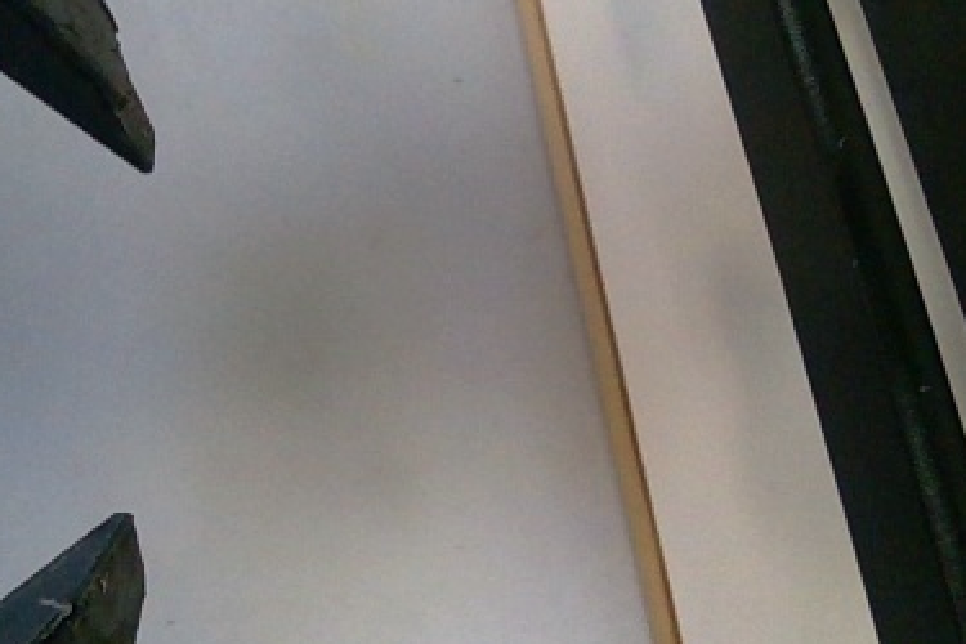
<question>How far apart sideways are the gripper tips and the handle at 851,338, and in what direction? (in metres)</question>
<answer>Right by 0.030 m</answer>
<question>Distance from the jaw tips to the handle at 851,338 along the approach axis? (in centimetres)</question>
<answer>Approx. 1.0 cm</answer>
